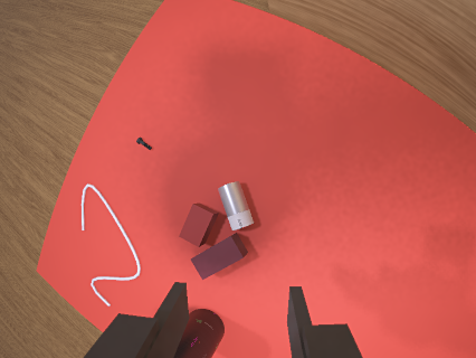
How far forward until the jaws are level with the block at pixel [198, 224], in inches?
7.5in
The bolt: how far in front of the fingers, along the direction the hand points, in inches?
9.2in
On which side, left or right, of the fingers is the block at pixel [198, 224]?
Left
Left or right: where is the battery relative to the jaws?
Left
sideways + vertical offset from gripper axis to the bolt
In inches, please.
5.4in to the left and 3.3in up
